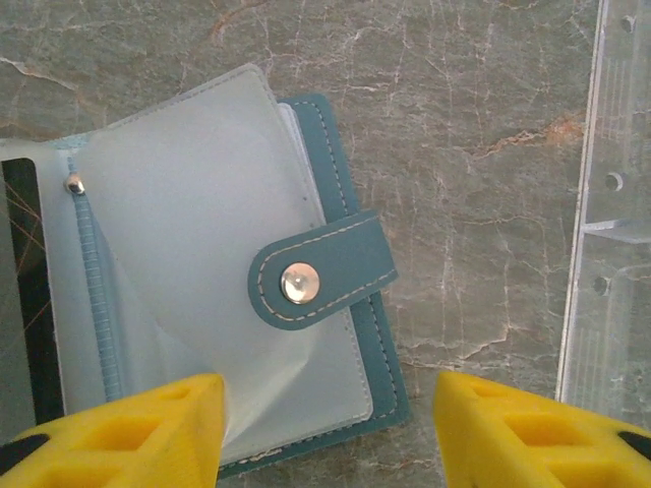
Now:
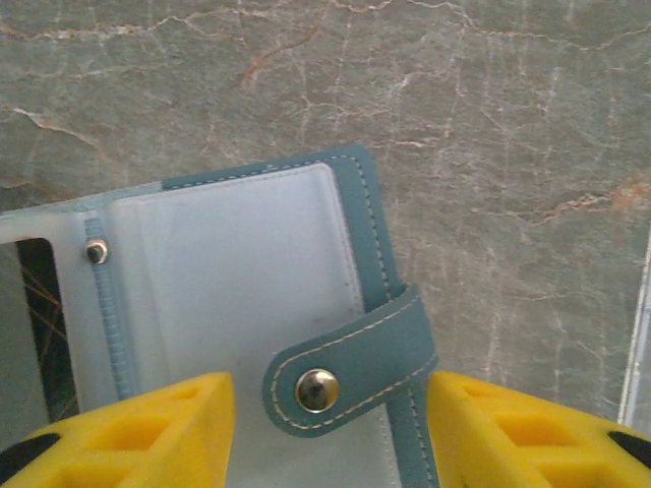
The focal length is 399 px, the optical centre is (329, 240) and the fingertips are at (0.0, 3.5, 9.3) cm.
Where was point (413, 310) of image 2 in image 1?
[373, 225]
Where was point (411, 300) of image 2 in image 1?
[371, 217]
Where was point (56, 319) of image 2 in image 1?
[35, 231]
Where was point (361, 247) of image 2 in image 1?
[321, 173]
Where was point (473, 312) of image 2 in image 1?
[427, 235]
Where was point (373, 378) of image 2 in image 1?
[345, 278]
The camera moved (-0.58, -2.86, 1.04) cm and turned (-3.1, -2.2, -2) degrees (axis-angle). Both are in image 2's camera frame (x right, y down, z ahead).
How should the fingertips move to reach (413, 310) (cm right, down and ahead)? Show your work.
Match in image 1: (373, 225)
Lens distortion: small
Corrected for the turn = (373, 225) rotated by (3.1, 2.2, 2) degrees = (390, 205)
Shift in y = 205 - 310 = -105 px
Pixels from centre = 205 - 240 = -35 px
Depth = (focal length * move down - pixels from centre * move ahead) / shift = (399 * (-2.86) - (-35) * 1.04) / (-105) = (-1141.14 - (-36.4)) / (-105) = -1104.74 / (-105) = 10.5 cm
Right of the camera = (x - centre x) * depth / focal length = (413 - 329) * 10.5 / 399 = 2.2 cm
Down from the camera = (y - centre y) * depth / focal length = (310 - 240) * 10.5 / 399 = 1.8 cm
Offset = (right, down, depth) - fingertips = (2.2, 1.8, 10.5) - (0.0, 3.5, 9.3) = (2.2, -1.7, 1.2) cm
Between the fingers? no
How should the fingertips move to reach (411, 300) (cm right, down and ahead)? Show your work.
Match in image 1: (371, 217)
Lens distortion: small
Corrected for the turn = (371, 217) rotated by (3.1, 2.2, 2) degrees = (388, 197)
Shift in y = 197 - 300 = -103 px
Pixels from centre = 197 - 240 = -43 px
Depth = (focal length * move down - pixels from centre * move ahead) / shift = (399 * (-2.86) - (-43) * 1.04) / (-103) = (-1141.14 - (-44.72)) / (-103) = -1096.42 / (-103) = 10.6 cm
Right of the camera = (x - centre x) * depth / focal length = (411 - 329) * 10.6 / 399 = 2.2 cm
Down from the camera = (y - centre y) * depth / focal length = (300 - 240) * 10.6 / 399 = 1.6 cm
Offset = (right, down, depth) - fingertips = (2.2, 1.6, 10.6) - (0.0, 3.5, 9.3) = (2.2, -1.9, 1.3) cm
Between the fingers? no
